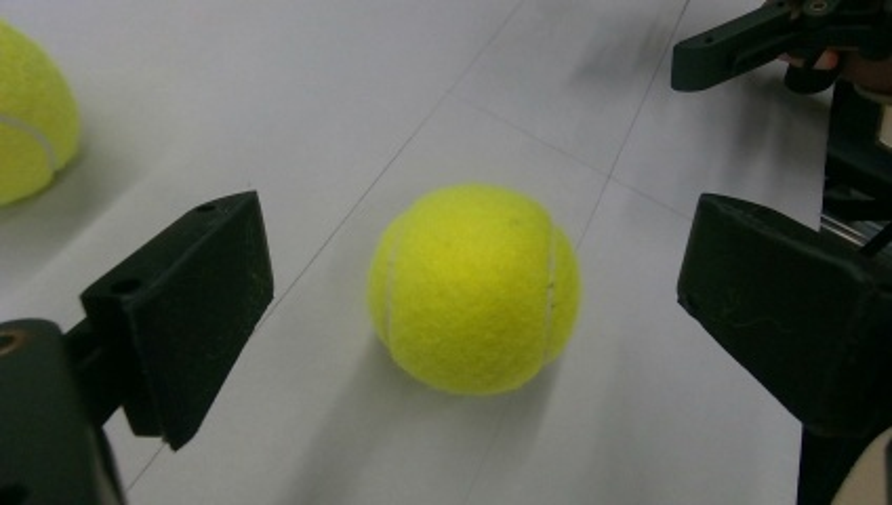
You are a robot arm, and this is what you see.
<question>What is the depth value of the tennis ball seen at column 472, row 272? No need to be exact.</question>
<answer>about 12 centimetres</answer>
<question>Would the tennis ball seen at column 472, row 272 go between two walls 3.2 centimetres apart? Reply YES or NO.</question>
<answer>NO</answer>
